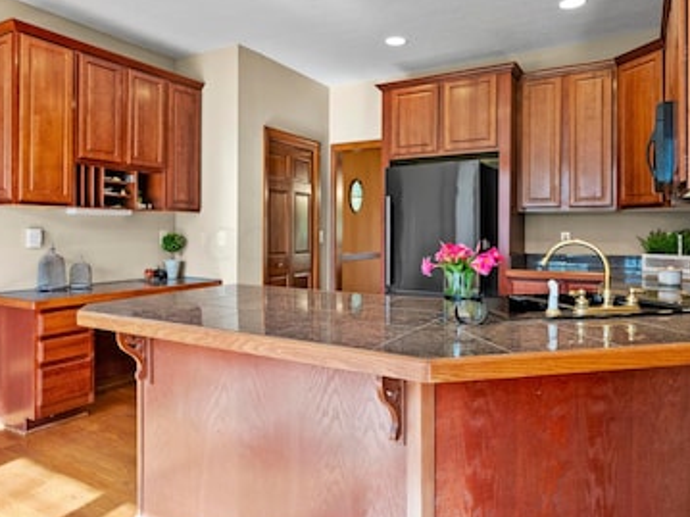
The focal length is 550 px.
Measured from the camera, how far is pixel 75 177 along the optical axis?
11.8ft

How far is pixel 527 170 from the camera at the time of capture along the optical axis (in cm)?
435

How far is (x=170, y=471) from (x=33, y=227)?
2333 mm

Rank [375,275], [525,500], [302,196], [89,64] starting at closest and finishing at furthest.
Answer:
[525,500] → [89,64] → [302,196] → [375,275]

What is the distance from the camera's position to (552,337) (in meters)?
1.54

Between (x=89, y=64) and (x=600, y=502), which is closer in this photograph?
(x=600, y=502)

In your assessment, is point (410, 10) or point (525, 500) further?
point (410, 10)

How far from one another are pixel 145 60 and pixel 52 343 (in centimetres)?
246

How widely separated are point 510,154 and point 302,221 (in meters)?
2.09

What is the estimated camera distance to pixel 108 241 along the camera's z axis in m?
4.22

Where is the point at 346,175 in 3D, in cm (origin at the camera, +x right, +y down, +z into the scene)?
(1, -94, 617)

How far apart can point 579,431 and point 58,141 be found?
3.36 metres

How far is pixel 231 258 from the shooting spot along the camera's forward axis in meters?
4.46

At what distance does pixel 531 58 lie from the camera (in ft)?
15.2

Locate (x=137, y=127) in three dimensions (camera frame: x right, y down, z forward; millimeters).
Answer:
(-1543, -971, 3968)

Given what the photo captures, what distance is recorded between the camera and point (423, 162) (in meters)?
4.63

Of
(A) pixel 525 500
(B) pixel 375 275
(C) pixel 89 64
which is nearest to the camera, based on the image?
(A) pixel 525 500

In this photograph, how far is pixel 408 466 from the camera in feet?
5.25

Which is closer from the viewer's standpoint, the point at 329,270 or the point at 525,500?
the point at 525,500

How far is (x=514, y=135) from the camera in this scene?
431 cm

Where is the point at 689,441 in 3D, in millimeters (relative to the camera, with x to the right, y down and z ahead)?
(1119, 593, 1846)

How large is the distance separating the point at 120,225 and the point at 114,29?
58.8 inches

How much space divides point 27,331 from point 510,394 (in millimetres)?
2880
